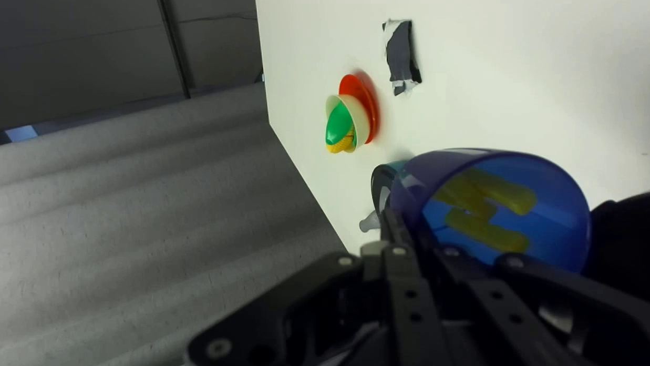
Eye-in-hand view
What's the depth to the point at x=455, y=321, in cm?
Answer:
10.0cm
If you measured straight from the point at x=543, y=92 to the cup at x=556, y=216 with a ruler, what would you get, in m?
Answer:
0.149m
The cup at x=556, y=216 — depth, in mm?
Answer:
167mm
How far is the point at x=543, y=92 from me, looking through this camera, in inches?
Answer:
11.0in
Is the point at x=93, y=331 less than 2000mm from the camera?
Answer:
yes
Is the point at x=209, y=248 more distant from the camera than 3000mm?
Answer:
no
